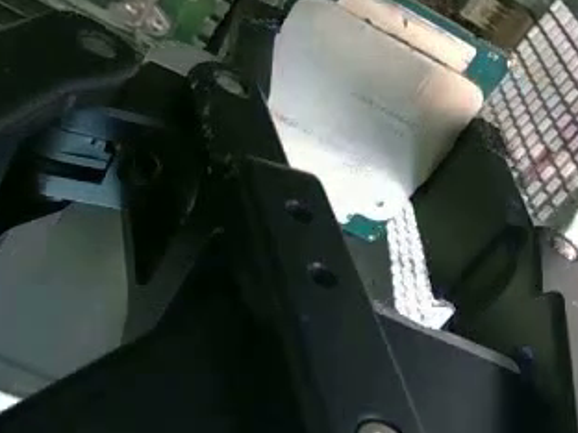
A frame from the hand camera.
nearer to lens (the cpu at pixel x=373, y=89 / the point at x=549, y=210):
The cpu at pixel x=373, y=89
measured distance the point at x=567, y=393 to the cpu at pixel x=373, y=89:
7.5 centimeters
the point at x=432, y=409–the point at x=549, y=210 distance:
11.7 centimeters
